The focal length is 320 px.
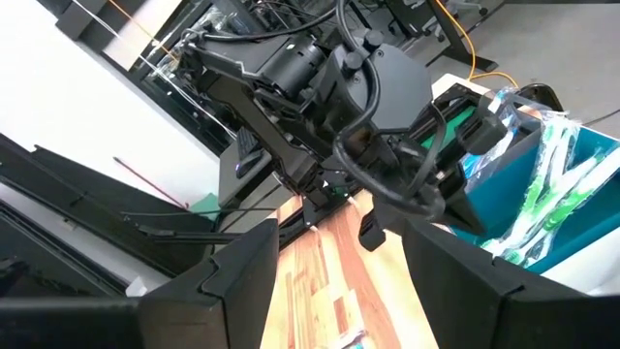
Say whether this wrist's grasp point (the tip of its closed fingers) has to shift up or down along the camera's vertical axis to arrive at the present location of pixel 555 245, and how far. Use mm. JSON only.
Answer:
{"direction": "down", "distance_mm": 60}

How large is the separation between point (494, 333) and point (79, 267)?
3074 mm

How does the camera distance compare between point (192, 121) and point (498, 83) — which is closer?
point (498, 83)

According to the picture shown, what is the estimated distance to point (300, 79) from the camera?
0.296 m

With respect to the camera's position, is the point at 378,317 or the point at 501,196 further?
the point at 378,317

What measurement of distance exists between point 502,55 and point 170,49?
3.125m

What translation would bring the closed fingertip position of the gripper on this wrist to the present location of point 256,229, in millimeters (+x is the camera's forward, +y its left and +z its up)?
(-15, 28, 2)

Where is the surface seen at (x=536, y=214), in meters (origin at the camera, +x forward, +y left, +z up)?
(0.343, -0.243, -0.045)

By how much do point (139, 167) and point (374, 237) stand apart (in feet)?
12.653

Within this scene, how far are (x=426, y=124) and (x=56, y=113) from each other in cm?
391.2

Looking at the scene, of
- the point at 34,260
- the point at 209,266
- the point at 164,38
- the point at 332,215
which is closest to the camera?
the point at 209,266

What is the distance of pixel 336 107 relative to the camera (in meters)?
0.251

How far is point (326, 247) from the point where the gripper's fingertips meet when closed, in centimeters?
54.5

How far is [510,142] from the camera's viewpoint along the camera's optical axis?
481mm

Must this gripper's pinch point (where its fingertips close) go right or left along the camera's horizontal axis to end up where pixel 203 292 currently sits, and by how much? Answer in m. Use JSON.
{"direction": "left", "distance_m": 0.032}

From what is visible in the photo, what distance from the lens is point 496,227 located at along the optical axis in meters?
0.414

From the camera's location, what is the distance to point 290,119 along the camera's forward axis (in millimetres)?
304

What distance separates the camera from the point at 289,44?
0.319 meters

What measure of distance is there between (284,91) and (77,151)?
13.103ft

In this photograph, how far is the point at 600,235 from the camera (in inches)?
10.94

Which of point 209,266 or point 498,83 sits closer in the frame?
point 209,266

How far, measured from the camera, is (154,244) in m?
0.692

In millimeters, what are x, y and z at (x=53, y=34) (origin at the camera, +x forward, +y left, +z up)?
(3031, 2567, 1366)

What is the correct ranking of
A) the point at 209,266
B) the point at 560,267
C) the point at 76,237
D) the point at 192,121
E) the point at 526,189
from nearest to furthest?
the point at 209,266 → the point at 560,267 → the point at 526,189 → the point at 76,237 → the point at 192,121

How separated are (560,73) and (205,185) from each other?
3.491 metres

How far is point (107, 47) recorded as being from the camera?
322.0cm

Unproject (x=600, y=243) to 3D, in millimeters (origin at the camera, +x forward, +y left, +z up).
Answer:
(279, -255, -63)
